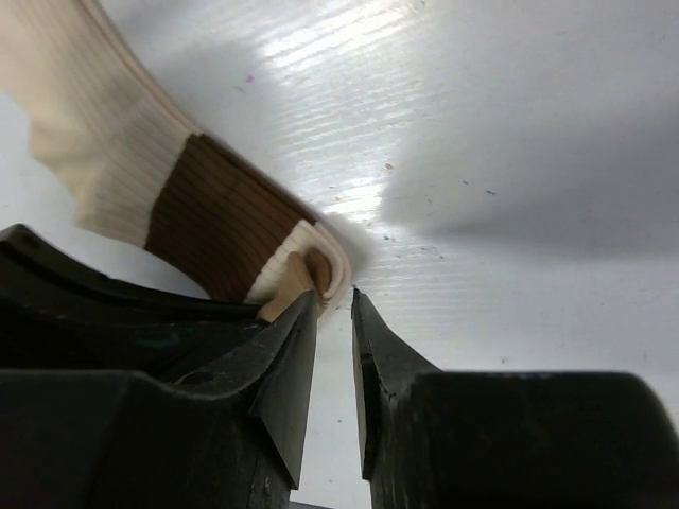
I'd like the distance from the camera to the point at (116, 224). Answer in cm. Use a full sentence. The distance between the lens and the point at (116, 224) is 22.0 cm.
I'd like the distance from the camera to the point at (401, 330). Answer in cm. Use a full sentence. The distance between the lens and the point at (401, 330) is 20.1 cm.
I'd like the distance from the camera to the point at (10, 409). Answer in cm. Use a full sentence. The distance between the lens and the point at (10, 409) is 3.2 cm.
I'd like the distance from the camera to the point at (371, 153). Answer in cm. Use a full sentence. The distance between the lens and the point at (371, 153) is 16.5 cm.
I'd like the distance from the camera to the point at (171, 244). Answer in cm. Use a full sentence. The distance between the lens and the point at (171, 244) is 22.1 cm.
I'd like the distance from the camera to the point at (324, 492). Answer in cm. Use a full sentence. The distance between the lens and the point at (324, 492) is 29.1 cm.
